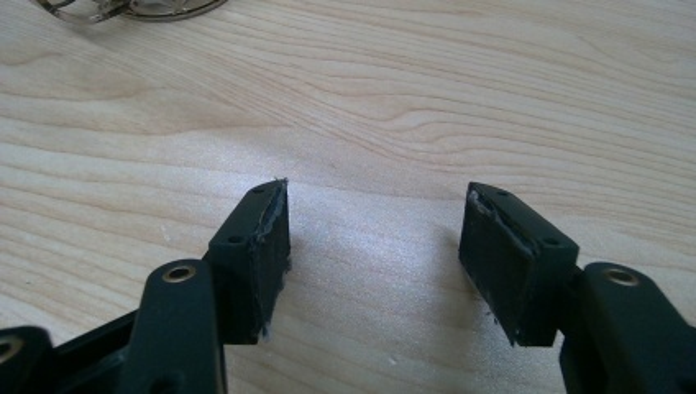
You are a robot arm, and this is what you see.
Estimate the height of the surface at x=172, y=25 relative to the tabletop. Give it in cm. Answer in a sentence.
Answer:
Its height is 0 centimeters.
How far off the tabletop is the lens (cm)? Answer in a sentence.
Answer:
It's 10 centimeters up.
